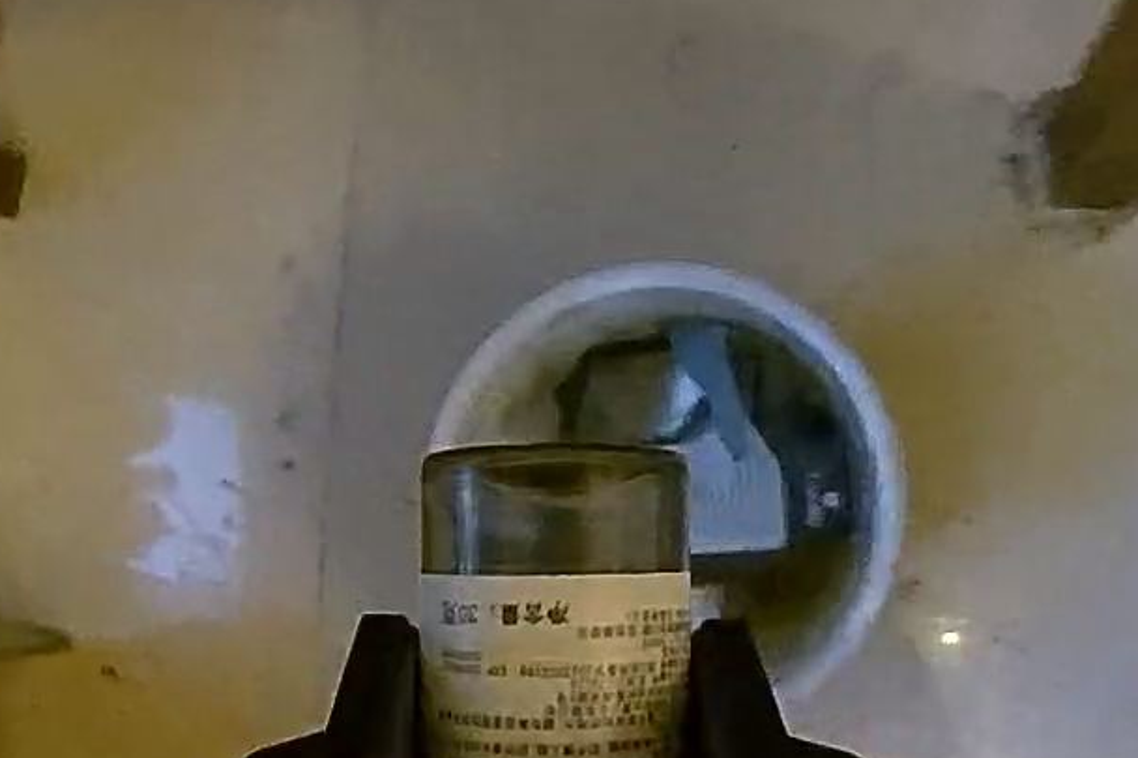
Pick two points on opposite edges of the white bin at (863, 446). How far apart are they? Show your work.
Physical size: about 16.5 cm
Edge pixels: (522, 307), (894, 579)
Apparent size = sqrt((894 - 522)^2 + (579 - 307)^2) = 461 px
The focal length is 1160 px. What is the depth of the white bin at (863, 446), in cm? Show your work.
Depth = focal length * physical size / apparent size = 1160 * 16.5 / 461 = 41.5 cm
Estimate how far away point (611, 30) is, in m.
0.586
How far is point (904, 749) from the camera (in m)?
0.527
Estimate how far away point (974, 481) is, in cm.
52.9
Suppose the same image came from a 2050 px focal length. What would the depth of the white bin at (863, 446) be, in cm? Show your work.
Depth = focal length * physical size / apparent size = 2050 * 16.5 / 461 = 73.4 cm
